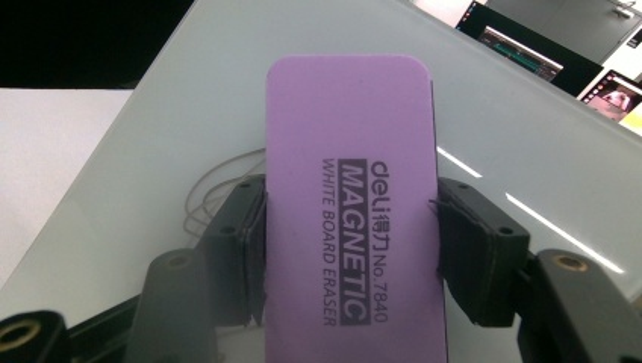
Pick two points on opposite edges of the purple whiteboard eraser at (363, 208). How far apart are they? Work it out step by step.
True size ≈ 4.2 cm
Endpoints: (268, 208), (429, 208)
Size in the image = 429 − 268 = 161 px
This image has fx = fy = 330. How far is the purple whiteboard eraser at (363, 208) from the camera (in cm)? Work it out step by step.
Distance = focal length × true size ÷ size in the image = 330 × 4.2 ÷ 161 = 8.6 cm
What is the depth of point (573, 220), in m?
0.121
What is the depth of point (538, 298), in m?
0.062
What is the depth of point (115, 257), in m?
0.171
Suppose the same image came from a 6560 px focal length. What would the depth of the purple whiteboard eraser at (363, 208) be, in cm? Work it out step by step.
Distance = focal length × true size ÷ size in the image = 6560 × 4.2 ÷ 161 = 171.1 cm
